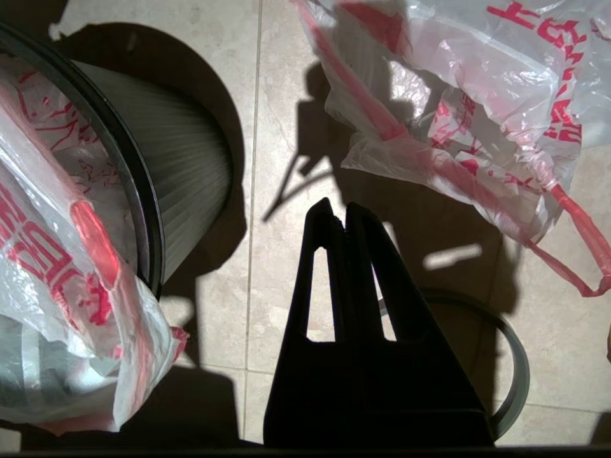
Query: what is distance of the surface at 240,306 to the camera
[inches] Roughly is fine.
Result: 22 in
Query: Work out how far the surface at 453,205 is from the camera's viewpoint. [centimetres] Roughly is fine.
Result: 48 cm
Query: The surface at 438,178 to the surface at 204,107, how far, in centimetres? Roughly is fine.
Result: 29 cm
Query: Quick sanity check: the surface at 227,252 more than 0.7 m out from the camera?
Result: no
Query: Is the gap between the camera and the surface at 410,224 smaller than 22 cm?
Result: no
